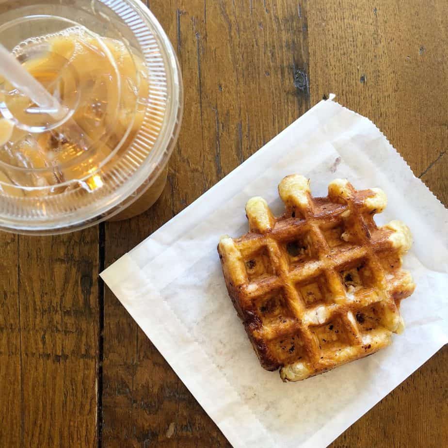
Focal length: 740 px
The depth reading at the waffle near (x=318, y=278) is 33.7 cm.
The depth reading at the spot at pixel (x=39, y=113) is 28.6 cm.
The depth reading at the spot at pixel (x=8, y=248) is 35.0 cm.
